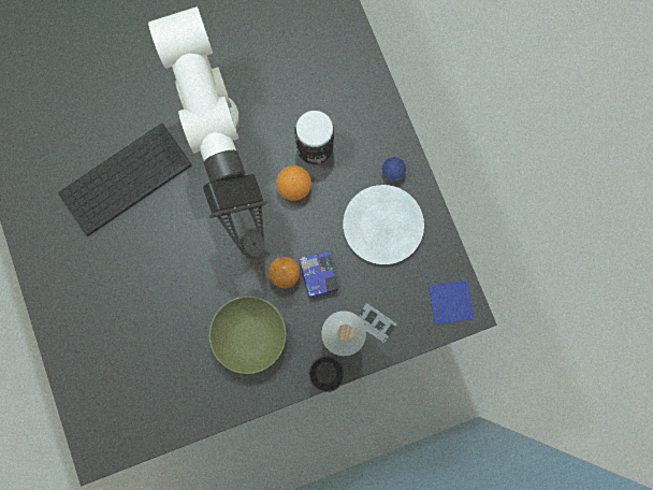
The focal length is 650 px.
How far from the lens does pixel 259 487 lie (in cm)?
212.7

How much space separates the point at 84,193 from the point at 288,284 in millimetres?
540

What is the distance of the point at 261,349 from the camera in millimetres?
1503

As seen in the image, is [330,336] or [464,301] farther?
[464,301]

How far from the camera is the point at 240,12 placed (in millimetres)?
1641

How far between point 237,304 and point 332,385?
0.28 metres

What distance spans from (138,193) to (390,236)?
2.006 feet

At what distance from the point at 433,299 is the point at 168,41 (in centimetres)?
81.1

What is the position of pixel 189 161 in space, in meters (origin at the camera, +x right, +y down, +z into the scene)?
(-0.331, -0.201, 1.565)

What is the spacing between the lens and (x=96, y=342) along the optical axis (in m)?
1.51

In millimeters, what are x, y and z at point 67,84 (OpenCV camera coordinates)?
(-647, -400, 1606)

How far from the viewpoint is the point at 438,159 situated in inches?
90.91

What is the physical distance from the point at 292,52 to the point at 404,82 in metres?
0.82

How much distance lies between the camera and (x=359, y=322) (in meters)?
1.27

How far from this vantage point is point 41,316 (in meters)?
1.51

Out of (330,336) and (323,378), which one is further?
(323,378)

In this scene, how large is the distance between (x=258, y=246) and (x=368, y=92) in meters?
0.54

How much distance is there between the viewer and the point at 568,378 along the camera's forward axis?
2.19 m

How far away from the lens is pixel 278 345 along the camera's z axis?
148.0 centimetres

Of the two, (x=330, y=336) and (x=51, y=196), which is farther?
(x=51, y=196)

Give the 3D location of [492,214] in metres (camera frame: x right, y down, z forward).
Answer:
(0.578, -0.107, 2.280)
